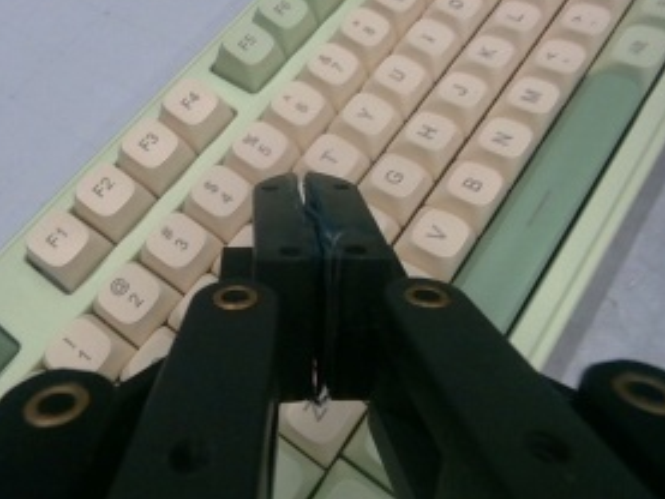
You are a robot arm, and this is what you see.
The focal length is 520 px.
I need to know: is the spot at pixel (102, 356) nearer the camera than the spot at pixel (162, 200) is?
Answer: yep
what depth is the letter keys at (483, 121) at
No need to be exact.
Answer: roughly 166 mm
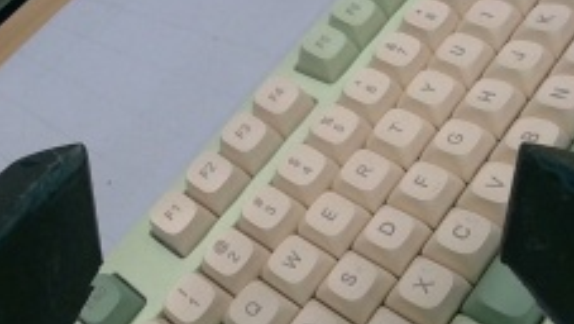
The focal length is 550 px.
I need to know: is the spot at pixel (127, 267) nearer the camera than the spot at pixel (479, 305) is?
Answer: nope
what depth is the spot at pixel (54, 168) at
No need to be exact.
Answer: roughly 91 mm
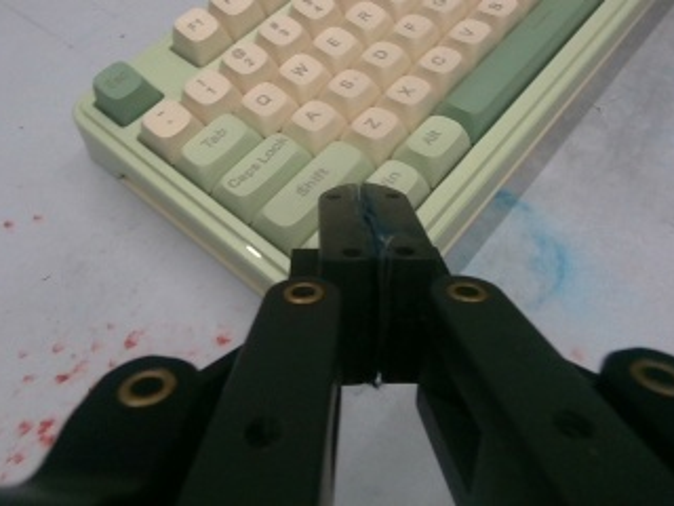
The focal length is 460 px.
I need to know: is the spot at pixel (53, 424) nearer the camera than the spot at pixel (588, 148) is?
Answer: yep
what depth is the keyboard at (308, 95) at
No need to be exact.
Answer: roughly 165 mm
